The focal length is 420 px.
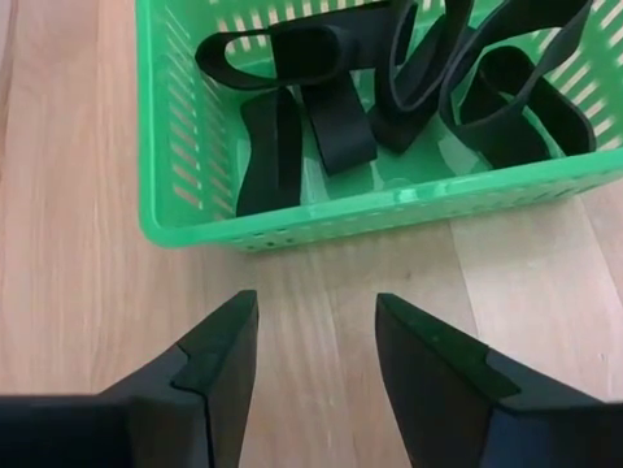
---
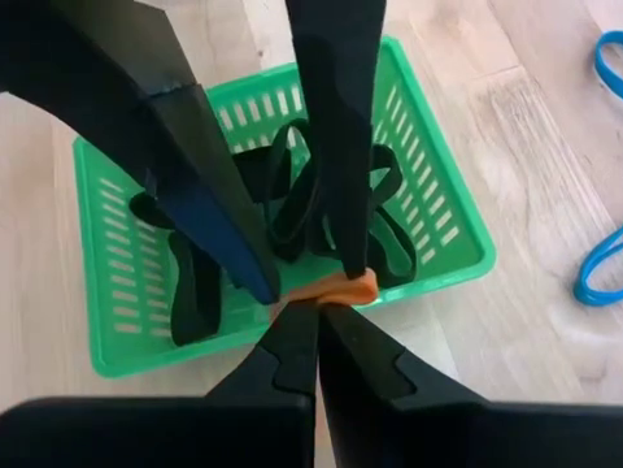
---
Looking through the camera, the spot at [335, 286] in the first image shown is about 6.0 inches away.
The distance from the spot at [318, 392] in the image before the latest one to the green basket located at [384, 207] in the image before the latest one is 2.9 inches.
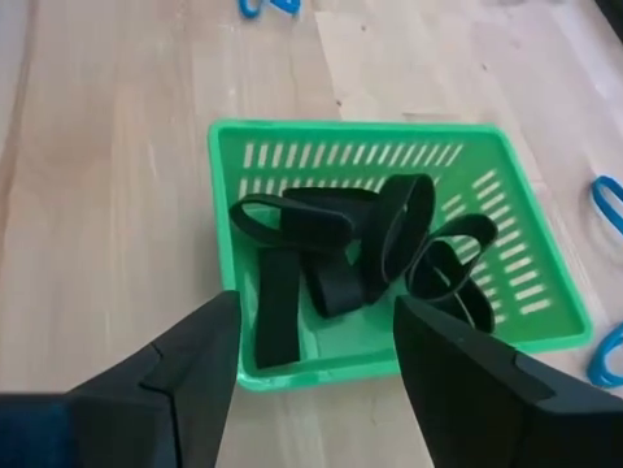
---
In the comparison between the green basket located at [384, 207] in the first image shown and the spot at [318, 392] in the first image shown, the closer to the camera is the green basket located at [384, 207] in the first image shown.
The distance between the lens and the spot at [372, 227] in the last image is 8.1 inches.
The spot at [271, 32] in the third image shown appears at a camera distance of 11.7 inches.
